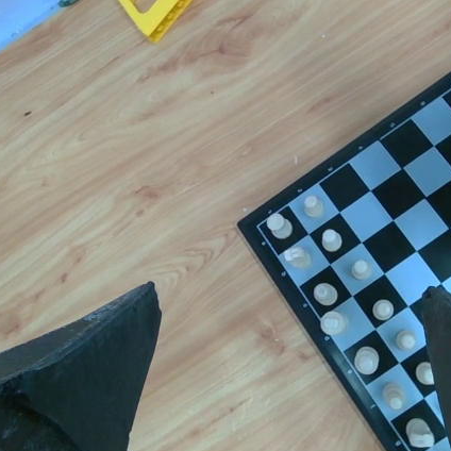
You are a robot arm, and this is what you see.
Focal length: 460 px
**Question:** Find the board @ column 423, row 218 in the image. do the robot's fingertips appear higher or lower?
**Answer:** Lower.

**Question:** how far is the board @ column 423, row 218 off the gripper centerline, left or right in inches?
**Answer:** 4.1 in to the right.

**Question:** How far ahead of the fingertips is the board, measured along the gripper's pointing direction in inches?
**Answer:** 6.7 in.

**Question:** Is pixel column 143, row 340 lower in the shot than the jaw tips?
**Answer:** Yes.

